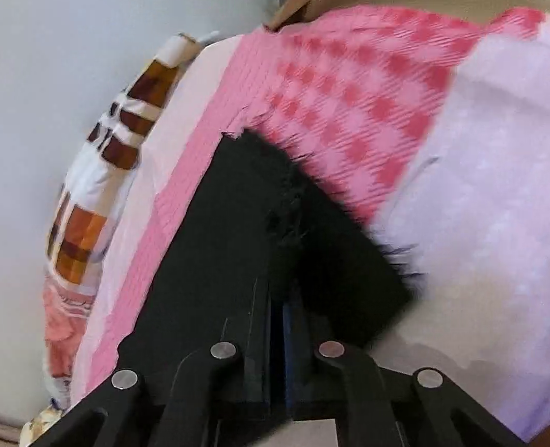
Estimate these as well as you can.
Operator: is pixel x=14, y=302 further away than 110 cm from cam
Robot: Nope.
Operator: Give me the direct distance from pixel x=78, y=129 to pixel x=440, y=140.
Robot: I get 70.6 cm.
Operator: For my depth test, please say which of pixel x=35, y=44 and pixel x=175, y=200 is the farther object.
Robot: Pixel x=35, y=44 lies farther out.
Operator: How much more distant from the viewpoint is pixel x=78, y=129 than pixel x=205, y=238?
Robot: Looks like 33.3 cm.
